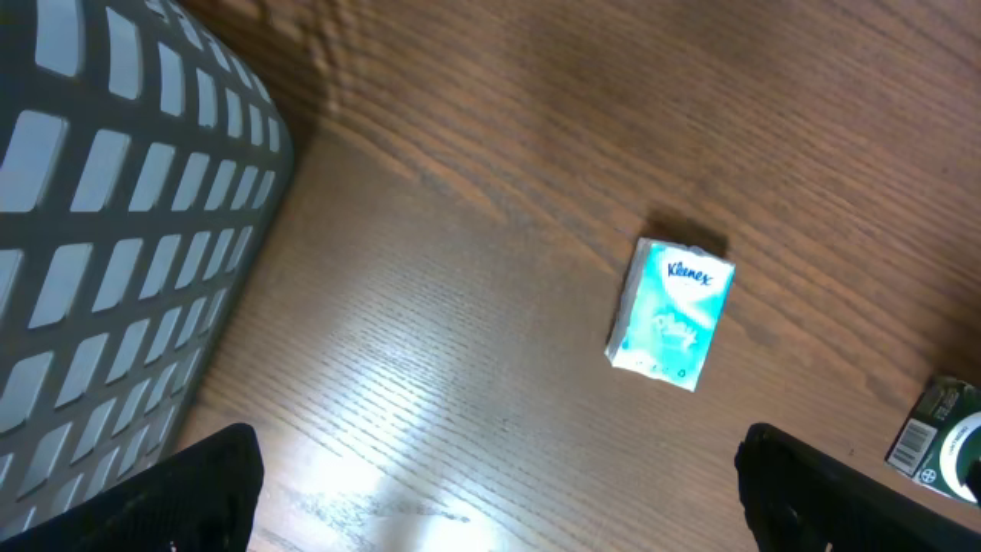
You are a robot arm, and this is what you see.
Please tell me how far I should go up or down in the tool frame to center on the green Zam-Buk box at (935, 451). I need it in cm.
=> down 14.3 cm
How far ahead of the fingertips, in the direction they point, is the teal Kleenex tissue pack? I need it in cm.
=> about 17.4 cm
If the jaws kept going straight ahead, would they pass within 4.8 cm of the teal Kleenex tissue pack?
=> no
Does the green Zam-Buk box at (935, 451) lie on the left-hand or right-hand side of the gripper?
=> right
